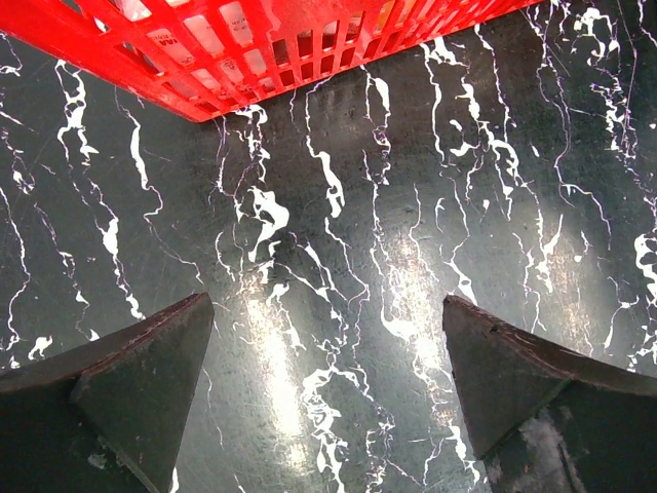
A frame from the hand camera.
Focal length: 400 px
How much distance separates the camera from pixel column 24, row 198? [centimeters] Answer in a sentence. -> From where the picture was taken, pixel column 24, row 198 is about 30.8 centimeters away.
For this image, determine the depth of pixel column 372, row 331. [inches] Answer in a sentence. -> The camera sees pixel column 372, row 331 at a depth of 12.7 inches.
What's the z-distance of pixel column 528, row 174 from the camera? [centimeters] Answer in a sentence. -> Relative to the camera, pixel column 528, row 174 sits at a depth of 32.4 centimeters.
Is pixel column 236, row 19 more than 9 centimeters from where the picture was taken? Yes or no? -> yes
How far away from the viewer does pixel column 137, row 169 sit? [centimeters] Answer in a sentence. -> From the viewpoint of this photo, pixel column 137, row 169 is 31.1 centimeters away.
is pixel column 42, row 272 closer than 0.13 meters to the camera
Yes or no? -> no
